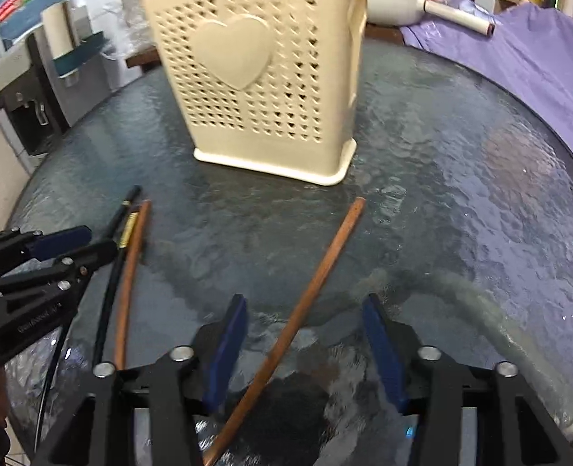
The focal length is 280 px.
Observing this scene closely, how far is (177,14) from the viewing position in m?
0.122

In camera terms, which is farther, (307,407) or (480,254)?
(480,254)

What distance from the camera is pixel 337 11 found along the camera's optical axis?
3.93 inches

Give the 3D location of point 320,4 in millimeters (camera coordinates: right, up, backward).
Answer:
(14, 108, -98)

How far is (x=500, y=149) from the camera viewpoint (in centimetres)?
21.7

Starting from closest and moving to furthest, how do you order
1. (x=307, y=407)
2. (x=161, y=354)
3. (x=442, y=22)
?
(x=307, y=407) → (x=161, y=354) → (x=442, y=22)

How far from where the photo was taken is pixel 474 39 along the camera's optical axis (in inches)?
16.16

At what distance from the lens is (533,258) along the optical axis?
0.468 feet

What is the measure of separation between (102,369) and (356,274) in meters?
0.136

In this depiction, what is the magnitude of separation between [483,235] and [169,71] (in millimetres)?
256

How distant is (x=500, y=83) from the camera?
15.76 inches

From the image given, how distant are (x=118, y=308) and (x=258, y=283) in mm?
97

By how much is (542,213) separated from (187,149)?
33.7 cm

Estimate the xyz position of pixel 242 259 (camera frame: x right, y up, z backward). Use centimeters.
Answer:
(-2.7, -1.6, -17.0)

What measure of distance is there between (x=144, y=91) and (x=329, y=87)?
0.397 m

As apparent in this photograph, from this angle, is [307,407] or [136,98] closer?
[307,407]

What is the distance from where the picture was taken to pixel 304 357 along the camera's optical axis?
131 mm

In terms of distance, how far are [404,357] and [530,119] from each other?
414mm

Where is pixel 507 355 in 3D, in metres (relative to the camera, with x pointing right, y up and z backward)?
(0.127, -0.073, -0.111)

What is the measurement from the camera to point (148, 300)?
15.8cm

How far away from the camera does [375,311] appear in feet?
0.337

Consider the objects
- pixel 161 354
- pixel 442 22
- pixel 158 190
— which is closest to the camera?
pixel 161 354
